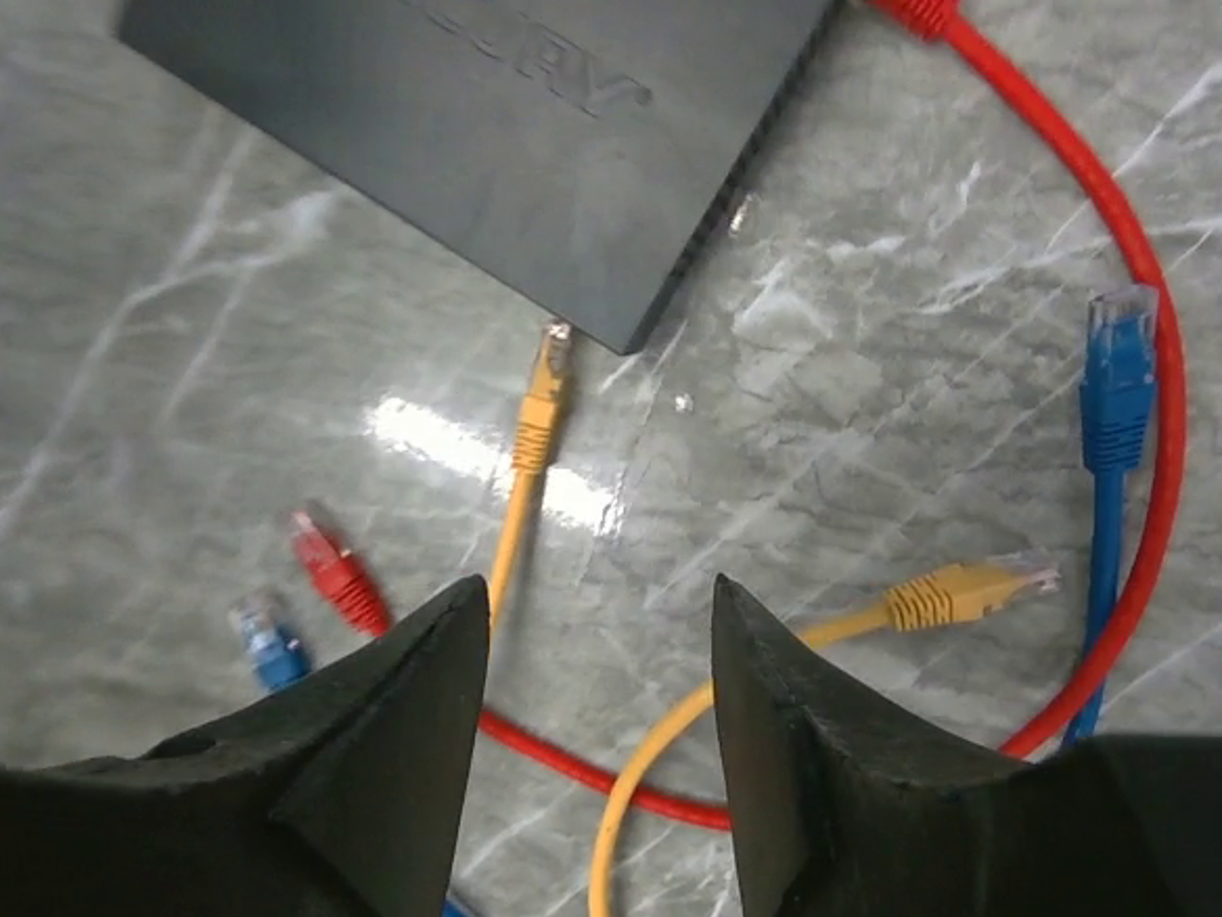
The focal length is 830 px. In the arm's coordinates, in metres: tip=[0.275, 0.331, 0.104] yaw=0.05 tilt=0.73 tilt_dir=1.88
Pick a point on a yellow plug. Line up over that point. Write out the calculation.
Yellow plug: at (547, 394)
Where the gripper would land: (679, 512)
Gap right in the picture ≈ -0.033 m
Gap up in the picture ≈ 0.034 m
Picture right, in the arm's axes = (cos(yaw), sin(yaw)) = (cos(0.05), sin(0.05)) = (0.999, 0.050)
Picture up, in the arm's axes = (-sin(yaw), cos(yaw)) = (-0.050, 0.999)
Move = gap right * picture right + gap up * picture up = -0.033 * (0.999, 0.050) + 0.034 * (-0.050, 0.999) = (-0.035, 0.032) m
New position = tip + move = (0.275, 0.331) + (-0.035, 0.032) = (0.240, 0.363) m
Length of the move = sqrt((-0.035)^2 + 0.032^2) = 0.047 m
Lined up before moving (within 0.02 m)? 0.047 >= 0.02, so no
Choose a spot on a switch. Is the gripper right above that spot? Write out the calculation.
Switch: at (505, 126)
Where the gripper would land: (679, 512)
Gap right in the picture ≈ -0.038 m
Gap up in the picture ≈ 0.098 m
Picture right, in the arm's axes = (cos(yaw), sin(yaw)) = (cos(0.05), sin(0.05)) = (0.999, 0.050)
Picture up, in the arm's axes = (-sin(yaw), cos(yaw)) = (-0.050, 0.999)
Move = gap right * picture right + gap up * picture up = -0.038 * (0.999, 0.050) + 0.098 * (-0.050, 0.999) = (-0.043, 0.096) m
New position = tip + move = (0.275, 0.331) + (-0.043, 0.096) = (0.232, 0.427) m
Length of the move = sqrt((-0.043)^2 + 0.096^2) = 0.105 m
Lined up (within 0.02 m)? 0.105 >= 0.02, so no
